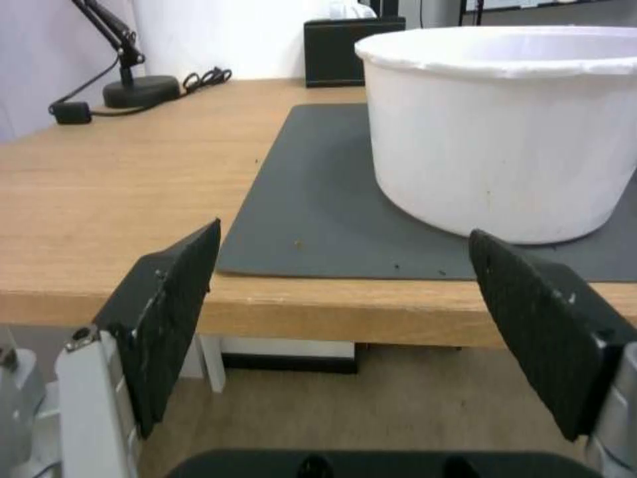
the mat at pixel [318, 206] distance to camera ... 11 in
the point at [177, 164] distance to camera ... 15 in
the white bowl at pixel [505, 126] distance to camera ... 7 in
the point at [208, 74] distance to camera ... 29 in
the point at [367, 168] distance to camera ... 13 in
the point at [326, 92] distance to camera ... 25 in
